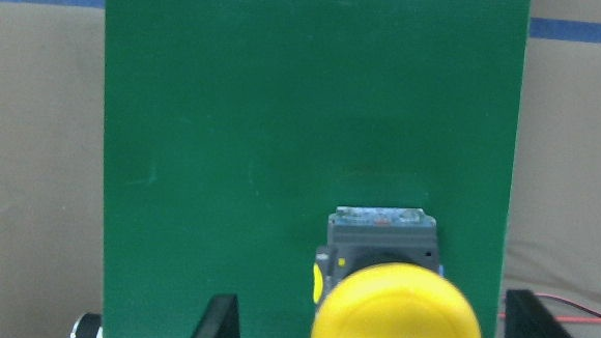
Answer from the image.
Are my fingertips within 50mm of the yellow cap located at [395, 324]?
Yes

